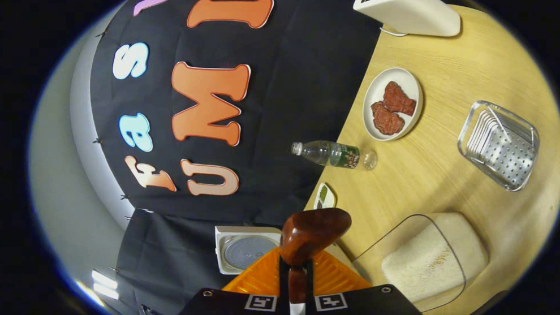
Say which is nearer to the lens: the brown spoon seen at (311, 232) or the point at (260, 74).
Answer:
That's the brown spoon seen at (311, 232).
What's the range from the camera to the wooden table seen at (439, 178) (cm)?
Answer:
Approximately 23 cm.
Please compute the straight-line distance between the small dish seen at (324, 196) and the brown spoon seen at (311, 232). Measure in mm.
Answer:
About 652 mm.
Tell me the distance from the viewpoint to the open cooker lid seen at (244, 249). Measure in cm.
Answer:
Looks like 48 cm.
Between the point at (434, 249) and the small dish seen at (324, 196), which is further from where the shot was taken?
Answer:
That would be the small dish seen at (324, 196).
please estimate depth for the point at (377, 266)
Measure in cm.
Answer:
Somewhere near 31 cm.
